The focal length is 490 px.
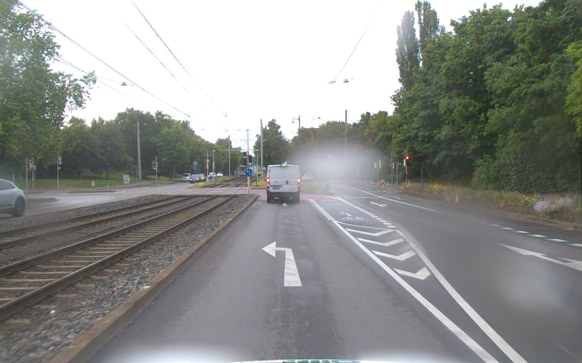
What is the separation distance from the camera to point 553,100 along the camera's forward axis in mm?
21825

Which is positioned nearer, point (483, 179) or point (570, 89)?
point (570, 89)

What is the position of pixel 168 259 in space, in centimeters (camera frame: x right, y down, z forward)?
(-230, 139, 888)

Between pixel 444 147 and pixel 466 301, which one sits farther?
pixel 444 147

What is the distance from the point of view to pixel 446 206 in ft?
87.1

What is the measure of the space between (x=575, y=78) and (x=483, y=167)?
48.2ft

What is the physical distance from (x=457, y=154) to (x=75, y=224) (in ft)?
86.6

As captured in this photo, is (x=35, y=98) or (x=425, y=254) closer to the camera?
(x=425, y=254)

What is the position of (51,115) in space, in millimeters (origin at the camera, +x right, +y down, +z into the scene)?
(-19436, -4768, 38936)

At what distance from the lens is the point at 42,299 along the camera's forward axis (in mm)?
6821

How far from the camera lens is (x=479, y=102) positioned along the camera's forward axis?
34381mm

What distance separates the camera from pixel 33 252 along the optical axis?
1109 cm

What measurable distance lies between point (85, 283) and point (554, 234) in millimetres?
12395

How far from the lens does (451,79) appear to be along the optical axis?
117 feet

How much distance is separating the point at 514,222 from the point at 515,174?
12.4m

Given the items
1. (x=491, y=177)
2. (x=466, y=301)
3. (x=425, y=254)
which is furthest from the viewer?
(x=491, y=177)

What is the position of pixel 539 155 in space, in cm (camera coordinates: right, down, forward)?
(1333, -120, 2676)

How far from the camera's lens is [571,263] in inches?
358

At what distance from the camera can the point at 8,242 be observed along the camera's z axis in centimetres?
1367

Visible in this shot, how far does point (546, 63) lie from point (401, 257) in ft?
62.7

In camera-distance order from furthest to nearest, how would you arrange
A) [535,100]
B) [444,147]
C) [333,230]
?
[444,147], [535,100], [333,230]

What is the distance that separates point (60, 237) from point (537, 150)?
1039 inches

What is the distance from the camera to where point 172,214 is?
2293cm
